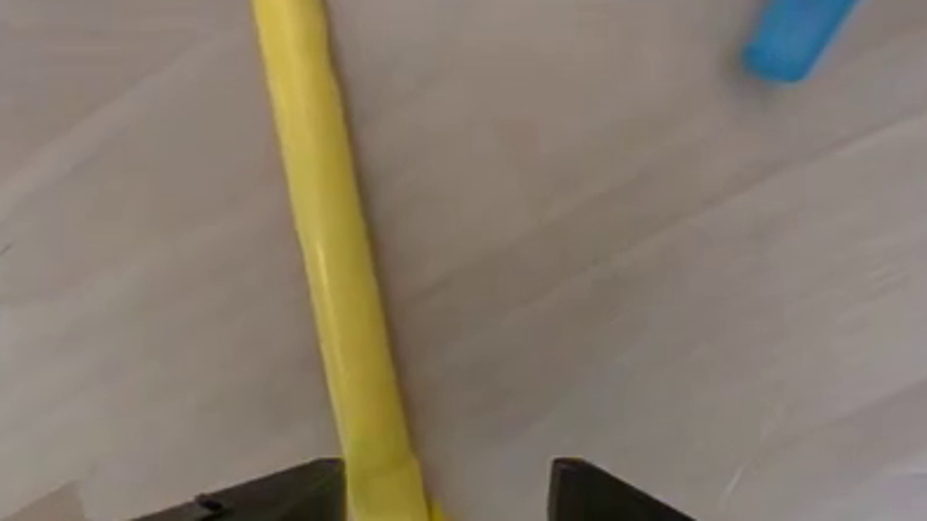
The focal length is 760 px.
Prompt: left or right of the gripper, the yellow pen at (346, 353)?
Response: Left.

